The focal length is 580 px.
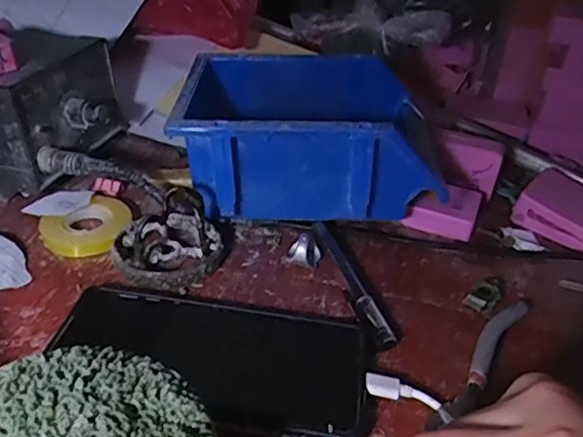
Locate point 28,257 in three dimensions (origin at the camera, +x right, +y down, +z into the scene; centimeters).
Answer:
(-16.7, 2.5, 36.6)

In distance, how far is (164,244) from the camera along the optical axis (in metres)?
0.379

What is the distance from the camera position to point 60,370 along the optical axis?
0.224m

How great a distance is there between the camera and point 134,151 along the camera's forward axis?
481mm

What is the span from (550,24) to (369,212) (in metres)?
0.221

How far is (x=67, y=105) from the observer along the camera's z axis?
1.374 ft

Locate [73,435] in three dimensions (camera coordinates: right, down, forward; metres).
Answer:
(-0.075, 0.074, 0.196)

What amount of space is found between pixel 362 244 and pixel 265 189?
0.256 feet

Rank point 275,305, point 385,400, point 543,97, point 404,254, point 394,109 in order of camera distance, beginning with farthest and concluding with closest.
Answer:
point 543,97
point 394,109
point 404,254
point 275,305
point 385,400

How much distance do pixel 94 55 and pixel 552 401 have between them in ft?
1.265

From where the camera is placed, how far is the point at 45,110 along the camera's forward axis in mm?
401

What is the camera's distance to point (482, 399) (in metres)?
0.287

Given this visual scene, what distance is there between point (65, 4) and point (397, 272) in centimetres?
37.2

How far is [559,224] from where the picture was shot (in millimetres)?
412

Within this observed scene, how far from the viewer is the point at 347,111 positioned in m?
0.456

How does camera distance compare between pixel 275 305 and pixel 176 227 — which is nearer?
pixel 275 305

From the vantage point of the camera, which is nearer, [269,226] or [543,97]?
[269,226]

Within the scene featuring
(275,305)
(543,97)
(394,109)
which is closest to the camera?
(275,305)

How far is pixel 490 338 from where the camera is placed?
32.4cm

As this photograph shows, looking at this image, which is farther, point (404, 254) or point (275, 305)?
point (404, 254)

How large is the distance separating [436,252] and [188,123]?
0.622 ft

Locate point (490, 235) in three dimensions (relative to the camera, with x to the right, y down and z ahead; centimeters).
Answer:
(14.5, 1.3, 41.9)

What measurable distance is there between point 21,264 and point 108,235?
0.055m
